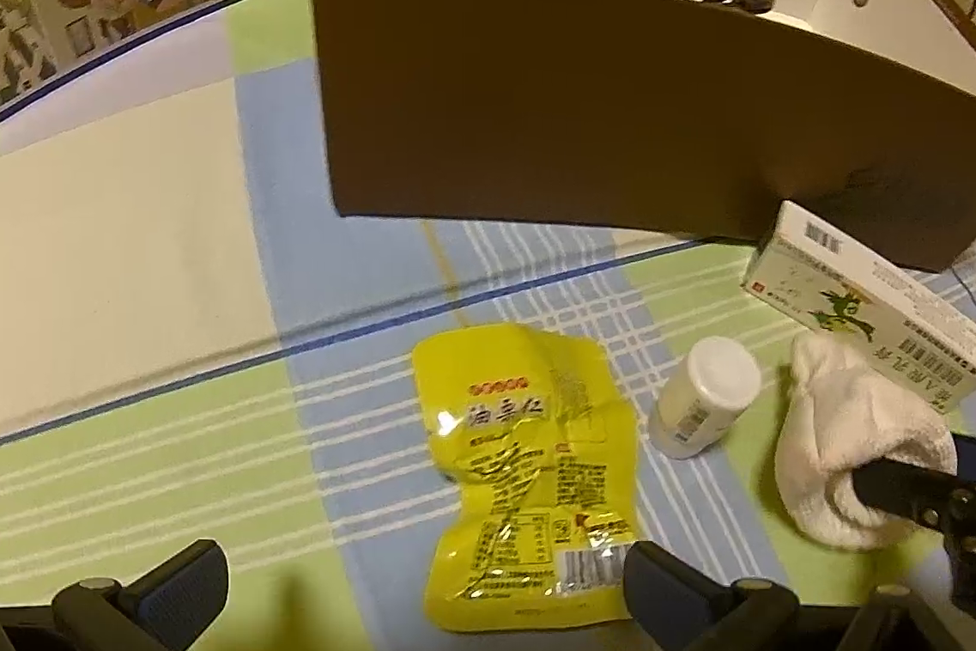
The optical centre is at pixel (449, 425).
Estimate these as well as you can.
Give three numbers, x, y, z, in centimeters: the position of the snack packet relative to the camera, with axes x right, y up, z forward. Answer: (3.4, -1.0, 20.8)
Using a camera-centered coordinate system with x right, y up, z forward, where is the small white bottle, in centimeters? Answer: (9.1, 0.4, 18.7)
